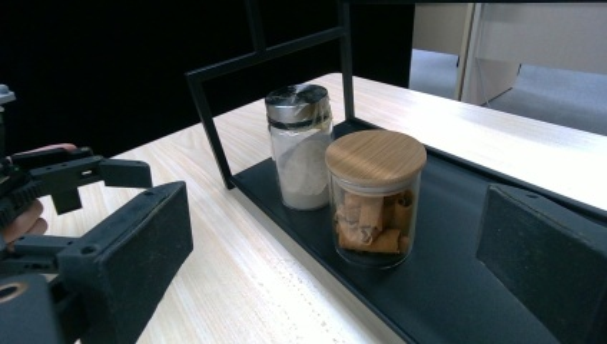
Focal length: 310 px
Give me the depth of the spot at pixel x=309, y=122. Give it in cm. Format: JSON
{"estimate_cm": 29.8}
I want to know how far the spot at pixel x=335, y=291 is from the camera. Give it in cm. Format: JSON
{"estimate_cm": 28.4}
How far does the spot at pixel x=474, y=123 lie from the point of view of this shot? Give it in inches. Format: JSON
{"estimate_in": 19.9}
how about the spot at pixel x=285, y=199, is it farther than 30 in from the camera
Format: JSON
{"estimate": false}
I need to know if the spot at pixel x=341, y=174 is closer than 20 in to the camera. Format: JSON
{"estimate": true}
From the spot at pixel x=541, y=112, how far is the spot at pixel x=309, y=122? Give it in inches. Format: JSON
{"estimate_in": 81.3}
